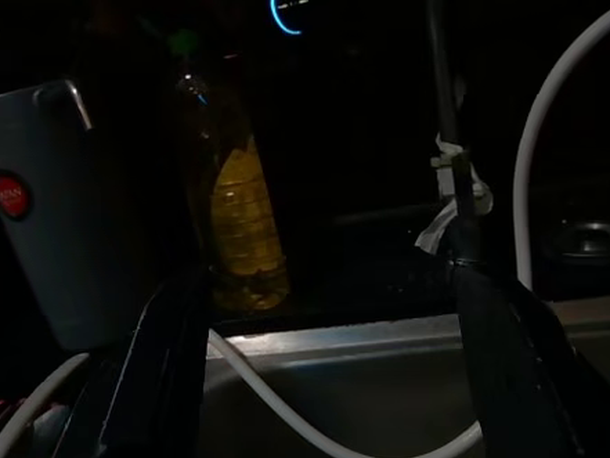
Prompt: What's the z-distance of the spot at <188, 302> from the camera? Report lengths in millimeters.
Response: I'd say 88 millimeters.

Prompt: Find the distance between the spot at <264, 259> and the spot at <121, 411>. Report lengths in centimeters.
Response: roughly 46 centimeters

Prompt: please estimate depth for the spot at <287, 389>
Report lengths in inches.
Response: It's 19 inches away.

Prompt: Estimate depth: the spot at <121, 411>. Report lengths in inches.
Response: It's roughly 3 inches from the lens.

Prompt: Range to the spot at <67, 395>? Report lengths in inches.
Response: Looks like 17 inches.

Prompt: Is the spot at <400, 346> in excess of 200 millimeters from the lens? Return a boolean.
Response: true

